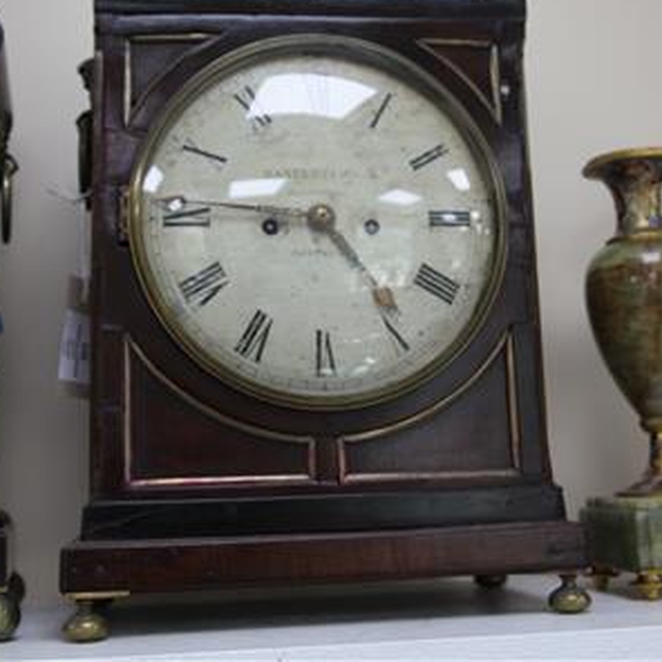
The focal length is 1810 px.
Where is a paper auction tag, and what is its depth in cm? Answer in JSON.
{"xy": [77, 341], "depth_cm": 112.2}
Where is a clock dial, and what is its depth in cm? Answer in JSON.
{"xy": [316, 222], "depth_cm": 105.2}
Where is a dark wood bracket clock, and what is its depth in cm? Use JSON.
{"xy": [311, 291], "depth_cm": 104.8}
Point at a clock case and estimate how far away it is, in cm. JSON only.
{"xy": [262, 452], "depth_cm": 103.3}
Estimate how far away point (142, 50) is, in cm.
106.7
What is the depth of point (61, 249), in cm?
123.4
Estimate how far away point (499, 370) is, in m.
1.060
